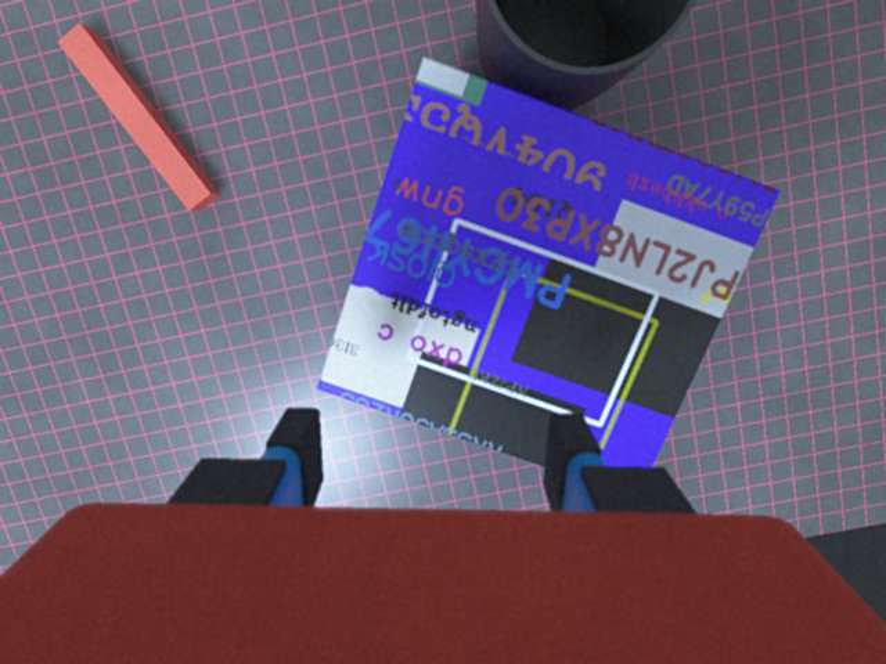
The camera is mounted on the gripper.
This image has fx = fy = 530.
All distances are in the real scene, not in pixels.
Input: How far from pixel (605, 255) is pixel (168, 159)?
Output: ~20.7 cm.
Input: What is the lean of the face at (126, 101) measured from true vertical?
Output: ~89 degrees.
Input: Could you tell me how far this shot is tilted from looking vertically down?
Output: ~11 degrees.
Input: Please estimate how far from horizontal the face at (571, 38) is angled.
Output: ~0 degrees.
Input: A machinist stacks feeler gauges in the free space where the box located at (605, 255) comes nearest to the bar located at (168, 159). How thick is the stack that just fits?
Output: ~8.7 cm.
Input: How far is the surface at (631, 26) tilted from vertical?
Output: ~4 degrees.
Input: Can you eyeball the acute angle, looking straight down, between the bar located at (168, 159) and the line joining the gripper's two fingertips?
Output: ~53 degrees.
